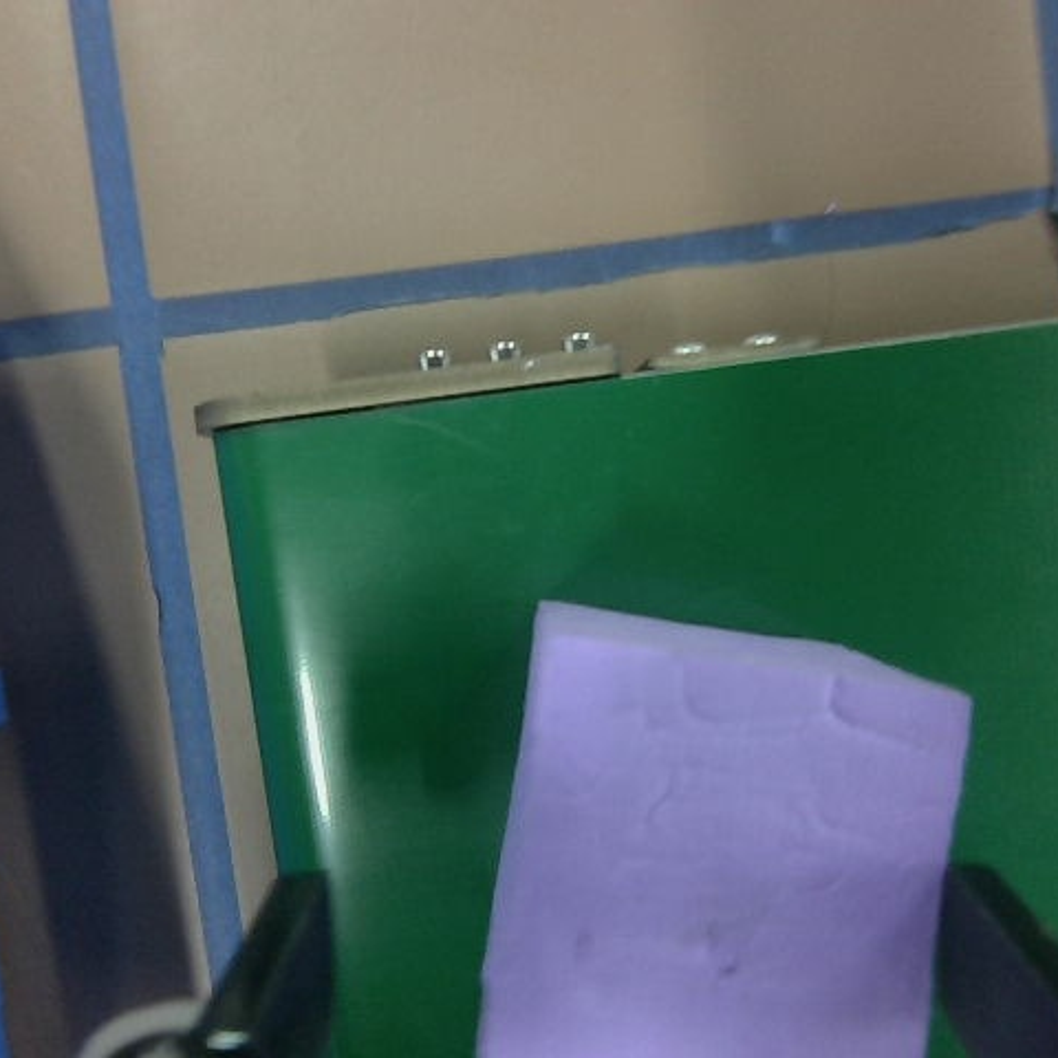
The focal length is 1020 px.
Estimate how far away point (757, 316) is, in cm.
26.4
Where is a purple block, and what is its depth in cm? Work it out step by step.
Location: (730, 821)
Edges: (507, 828), (939, 886)
Size in pixels = sqrt((939 - 507)^2 + (886 - 828)^2) = 436 px
True size: about 6.1 cm
Depth = focal length * true size / size in pixels = 1020 * 6.1 / 436 = 14.3 cm
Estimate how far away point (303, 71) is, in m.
0.258
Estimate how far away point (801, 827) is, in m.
0.143
